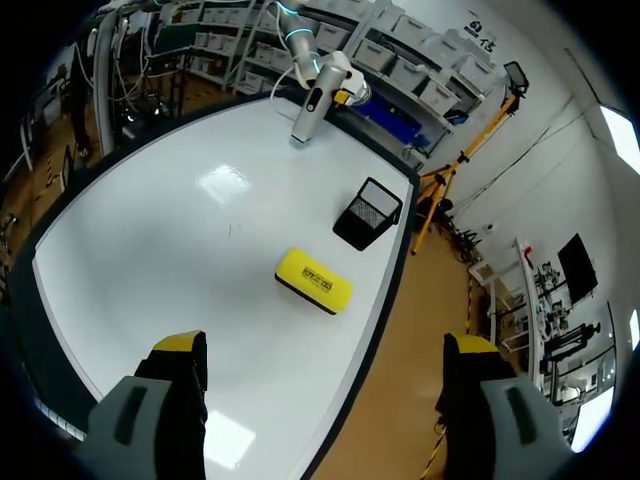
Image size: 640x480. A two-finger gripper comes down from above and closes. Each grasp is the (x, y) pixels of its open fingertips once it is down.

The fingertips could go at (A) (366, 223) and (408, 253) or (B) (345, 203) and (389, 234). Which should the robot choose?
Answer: B

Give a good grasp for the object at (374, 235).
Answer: [[347, 201], [390, 229]]

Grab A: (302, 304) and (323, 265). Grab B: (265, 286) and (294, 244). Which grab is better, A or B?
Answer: A

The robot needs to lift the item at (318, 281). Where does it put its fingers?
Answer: [[296, 306], [319, 259]]

